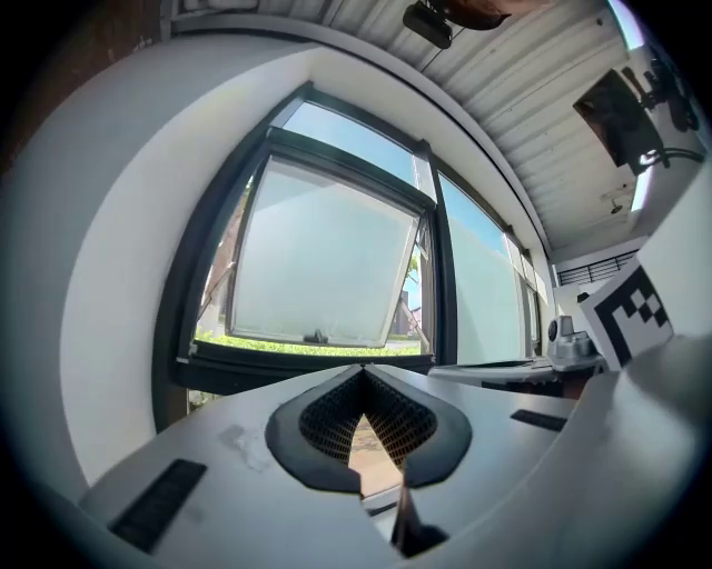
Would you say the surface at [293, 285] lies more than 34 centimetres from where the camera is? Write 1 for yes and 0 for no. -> 1
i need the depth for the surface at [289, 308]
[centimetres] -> 72.7
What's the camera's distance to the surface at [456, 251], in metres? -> 0.986
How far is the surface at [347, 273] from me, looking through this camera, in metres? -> 0.808
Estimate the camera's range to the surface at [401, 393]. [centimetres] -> 6.7
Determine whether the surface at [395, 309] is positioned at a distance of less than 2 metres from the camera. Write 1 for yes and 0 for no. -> 1
